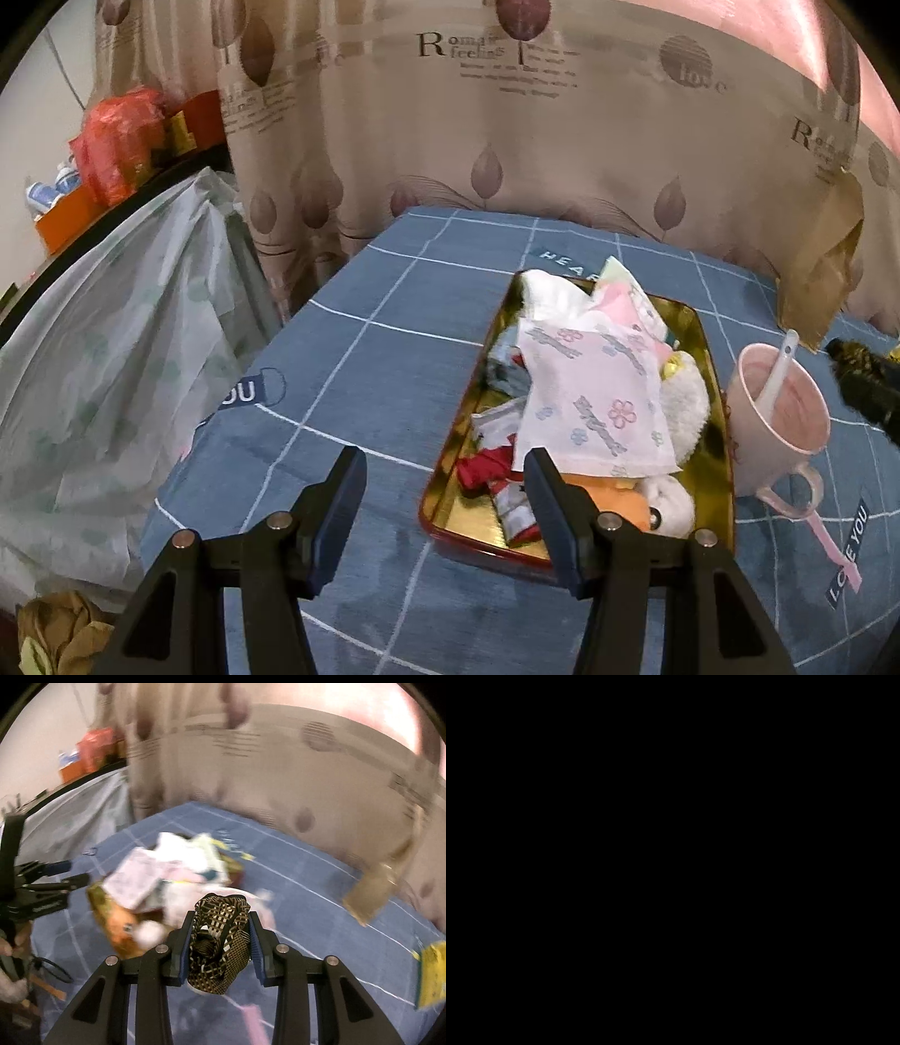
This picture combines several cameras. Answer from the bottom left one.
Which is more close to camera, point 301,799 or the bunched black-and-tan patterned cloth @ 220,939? the bunched black-and-tan patterned cloth @ 220,939
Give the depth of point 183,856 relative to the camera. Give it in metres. about 0.262 metres
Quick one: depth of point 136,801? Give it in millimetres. about 647 millimetres
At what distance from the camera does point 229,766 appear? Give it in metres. about 0.443 metres
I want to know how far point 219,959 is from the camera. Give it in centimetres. about 9.1 centimetres
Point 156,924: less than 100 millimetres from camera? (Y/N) N
